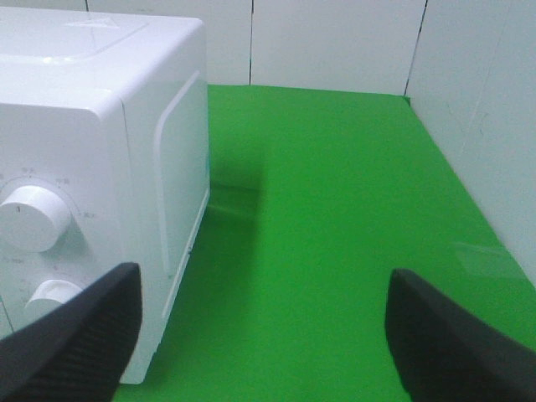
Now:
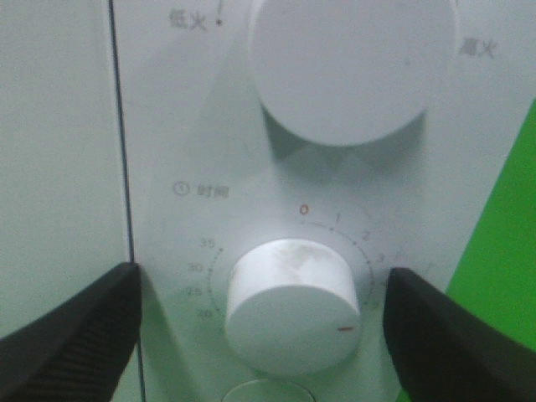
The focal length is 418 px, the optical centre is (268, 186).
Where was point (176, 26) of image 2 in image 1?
out of view
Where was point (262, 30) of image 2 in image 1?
out of view
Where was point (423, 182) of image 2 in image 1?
[95, 257]
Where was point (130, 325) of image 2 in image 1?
on the gripper
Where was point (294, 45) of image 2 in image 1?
[8, 225]
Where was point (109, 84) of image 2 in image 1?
out of view
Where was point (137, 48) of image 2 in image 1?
out of view
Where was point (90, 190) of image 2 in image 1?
out of view
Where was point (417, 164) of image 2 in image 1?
[89, 251]
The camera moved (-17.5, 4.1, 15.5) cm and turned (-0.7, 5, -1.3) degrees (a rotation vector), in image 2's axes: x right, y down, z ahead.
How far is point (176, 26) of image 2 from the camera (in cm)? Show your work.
Match in image 1: out of view, so can't triangulate
Depth ≈ 8.7 cm
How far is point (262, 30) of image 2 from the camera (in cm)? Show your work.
Match in image 1: out of view, so can't triangulate
Depth ≈ 7.3 cm
